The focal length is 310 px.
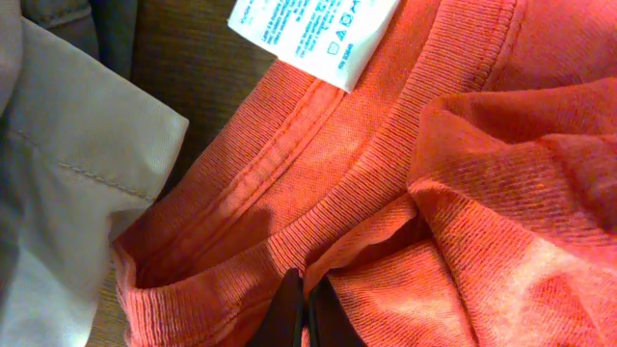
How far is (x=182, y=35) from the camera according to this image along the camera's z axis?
0.329ft

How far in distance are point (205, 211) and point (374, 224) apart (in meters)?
0.053

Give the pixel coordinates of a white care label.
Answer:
(313, 35)

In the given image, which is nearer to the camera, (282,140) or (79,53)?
(79,53)

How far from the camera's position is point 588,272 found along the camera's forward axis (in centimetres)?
7.6

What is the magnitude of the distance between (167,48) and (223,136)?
0.035 metres

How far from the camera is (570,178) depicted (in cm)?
6.4

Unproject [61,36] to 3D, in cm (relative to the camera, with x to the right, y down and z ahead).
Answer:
(-6.5, -3.6, 8.2)

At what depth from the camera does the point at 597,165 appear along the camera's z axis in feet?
0.204

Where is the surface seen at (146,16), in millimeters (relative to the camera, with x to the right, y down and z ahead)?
(-53, -51, 101)

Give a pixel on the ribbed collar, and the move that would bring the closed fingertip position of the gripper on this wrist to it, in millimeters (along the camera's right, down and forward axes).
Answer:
(387, 153), offset (23, -40, -6)

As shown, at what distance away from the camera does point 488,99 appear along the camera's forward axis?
0.082 meters

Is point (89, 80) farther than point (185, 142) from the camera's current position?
No

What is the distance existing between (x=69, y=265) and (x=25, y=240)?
0.012 m

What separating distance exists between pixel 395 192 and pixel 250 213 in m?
0.045

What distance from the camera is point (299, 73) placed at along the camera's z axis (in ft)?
0.310

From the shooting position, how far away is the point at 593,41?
82mm

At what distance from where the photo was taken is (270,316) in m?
0.065
